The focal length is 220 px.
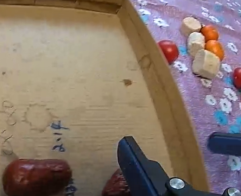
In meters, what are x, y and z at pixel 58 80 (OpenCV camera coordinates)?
(-0.060, -0.017, 0.204)

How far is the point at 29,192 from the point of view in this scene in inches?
4.64

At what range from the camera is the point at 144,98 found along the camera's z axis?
23.4cm

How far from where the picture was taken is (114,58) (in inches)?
9.96

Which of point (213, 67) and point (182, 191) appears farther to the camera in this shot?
point (213, 67)

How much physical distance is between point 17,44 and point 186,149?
20.4 centimetres

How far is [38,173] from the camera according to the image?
0.404 ft

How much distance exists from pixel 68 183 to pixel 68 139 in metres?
0.038

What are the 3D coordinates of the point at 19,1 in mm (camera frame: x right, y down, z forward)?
(-132, -133, 252)

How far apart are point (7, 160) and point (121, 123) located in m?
0.106

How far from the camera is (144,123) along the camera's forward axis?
214 mm

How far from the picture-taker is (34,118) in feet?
0.566

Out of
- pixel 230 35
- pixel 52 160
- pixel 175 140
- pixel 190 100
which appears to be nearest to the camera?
pixel 52 160

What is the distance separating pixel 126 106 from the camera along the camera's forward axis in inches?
8.53

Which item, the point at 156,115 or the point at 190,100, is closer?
the point at 156,115

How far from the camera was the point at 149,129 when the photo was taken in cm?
21.2

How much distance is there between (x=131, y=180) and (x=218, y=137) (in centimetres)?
9.2
